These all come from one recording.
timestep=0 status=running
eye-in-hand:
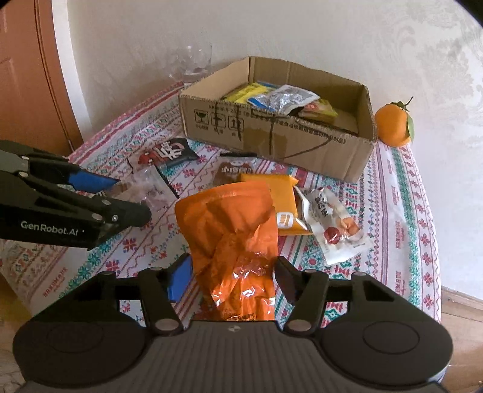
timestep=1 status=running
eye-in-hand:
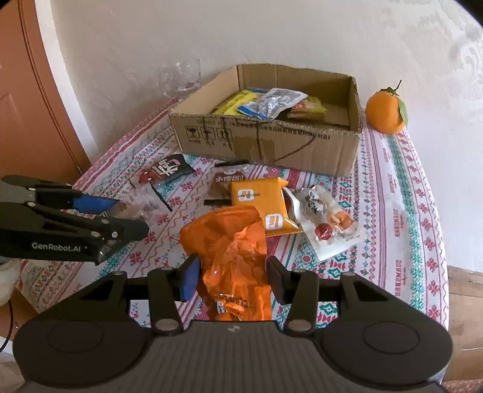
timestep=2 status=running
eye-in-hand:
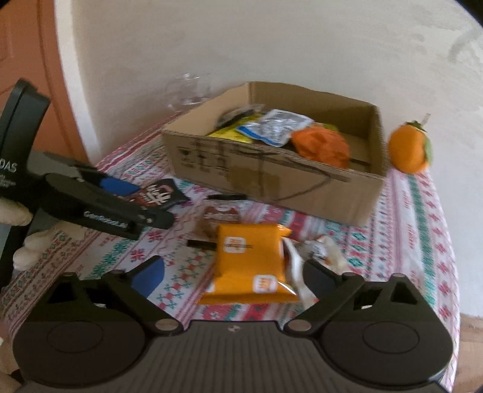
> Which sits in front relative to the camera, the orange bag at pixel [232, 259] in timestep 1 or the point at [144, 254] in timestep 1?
The orange bag at pixel [232, 259] in timestep 1
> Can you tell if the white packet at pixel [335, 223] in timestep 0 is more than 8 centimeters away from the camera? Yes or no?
Yes
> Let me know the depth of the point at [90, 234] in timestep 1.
12.2 centimeters
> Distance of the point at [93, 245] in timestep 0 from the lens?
10.9 centimeters
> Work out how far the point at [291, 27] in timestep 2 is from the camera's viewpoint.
30.8 centimeters
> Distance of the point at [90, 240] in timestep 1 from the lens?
12.0 centimeters
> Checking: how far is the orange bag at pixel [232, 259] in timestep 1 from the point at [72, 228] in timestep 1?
10.5 centimeters
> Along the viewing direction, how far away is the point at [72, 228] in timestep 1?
11.7 centimeters
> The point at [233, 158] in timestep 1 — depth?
30.4 centimeters
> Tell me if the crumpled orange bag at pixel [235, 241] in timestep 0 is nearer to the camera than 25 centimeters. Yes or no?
Yes
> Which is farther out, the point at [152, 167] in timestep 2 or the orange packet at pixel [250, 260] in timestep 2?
The point at [152, 167] in timestep 2
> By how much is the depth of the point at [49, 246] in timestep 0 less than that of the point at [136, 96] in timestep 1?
42.1 centimeters
